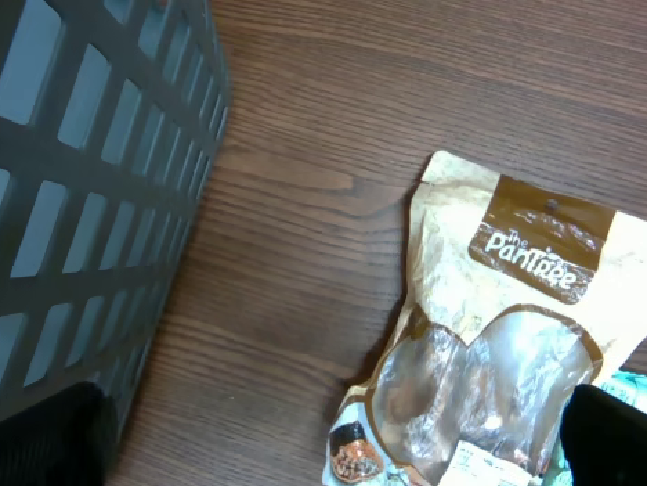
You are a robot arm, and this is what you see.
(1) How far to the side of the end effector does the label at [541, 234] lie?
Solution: right: 0.128 metres
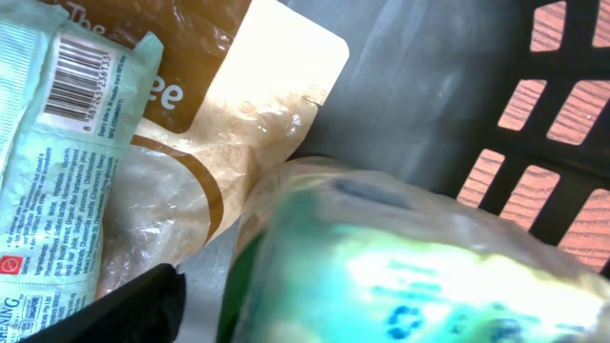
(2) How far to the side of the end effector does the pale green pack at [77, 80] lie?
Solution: left: 0.070 metres
